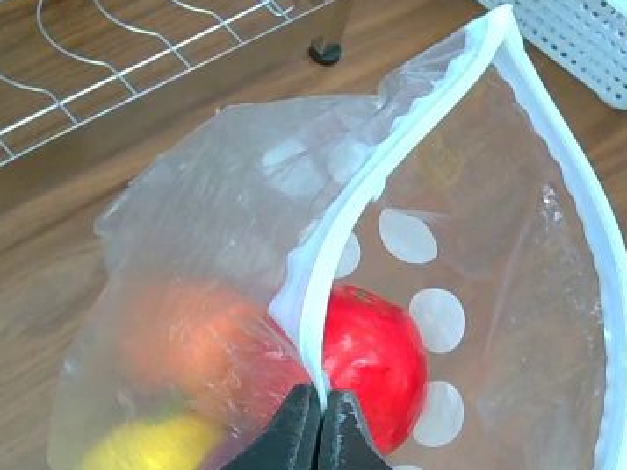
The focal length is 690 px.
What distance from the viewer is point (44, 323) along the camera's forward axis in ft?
1.284

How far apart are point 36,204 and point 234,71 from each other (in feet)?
0.477

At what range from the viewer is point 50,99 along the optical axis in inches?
17.81

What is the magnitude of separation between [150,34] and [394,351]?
32.0 cm

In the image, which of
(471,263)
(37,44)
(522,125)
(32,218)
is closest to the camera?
(522,125)

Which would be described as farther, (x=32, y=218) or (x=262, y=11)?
(x=262, y=11)

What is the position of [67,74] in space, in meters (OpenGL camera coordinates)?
(-0.158, 0.103, -0.463)

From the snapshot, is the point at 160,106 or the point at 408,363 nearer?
the point at 408,363

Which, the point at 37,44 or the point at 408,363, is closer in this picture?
the point at 408,363

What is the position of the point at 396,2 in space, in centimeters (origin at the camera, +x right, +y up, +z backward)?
(6.6, 18.3, -55.2)

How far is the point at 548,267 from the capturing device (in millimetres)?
243

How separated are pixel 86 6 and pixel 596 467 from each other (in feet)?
1.431

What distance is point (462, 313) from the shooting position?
0.907 feet

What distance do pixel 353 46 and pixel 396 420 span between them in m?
0.333

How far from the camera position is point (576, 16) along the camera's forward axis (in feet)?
1.626

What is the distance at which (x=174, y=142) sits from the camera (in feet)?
1.504

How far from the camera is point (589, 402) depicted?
8.93 inches

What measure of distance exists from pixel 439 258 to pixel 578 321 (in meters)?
0.061

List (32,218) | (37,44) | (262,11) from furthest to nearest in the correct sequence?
(262,11)
(37,44)
(32,218)

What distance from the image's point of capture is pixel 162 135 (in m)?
0.459

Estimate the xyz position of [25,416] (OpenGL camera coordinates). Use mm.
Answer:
(-154, -97, -369)

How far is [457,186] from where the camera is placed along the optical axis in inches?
9.75
